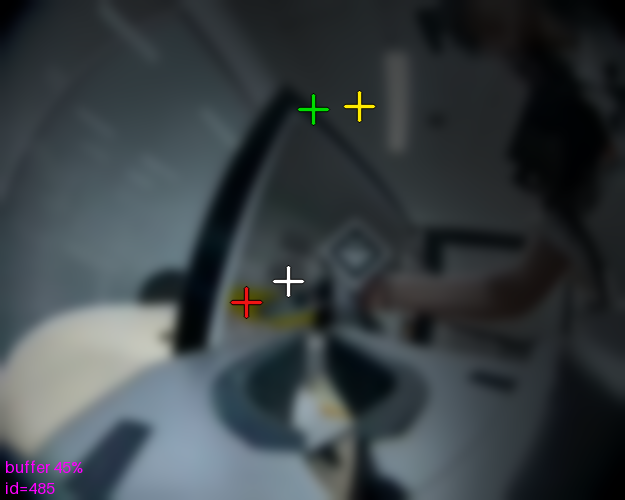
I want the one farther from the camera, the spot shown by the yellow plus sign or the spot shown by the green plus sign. spot shown by the yellow plus sign
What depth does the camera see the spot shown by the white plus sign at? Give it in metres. 0.358
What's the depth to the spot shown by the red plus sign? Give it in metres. 0.231
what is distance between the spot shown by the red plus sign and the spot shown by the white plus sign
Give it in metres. 0.135
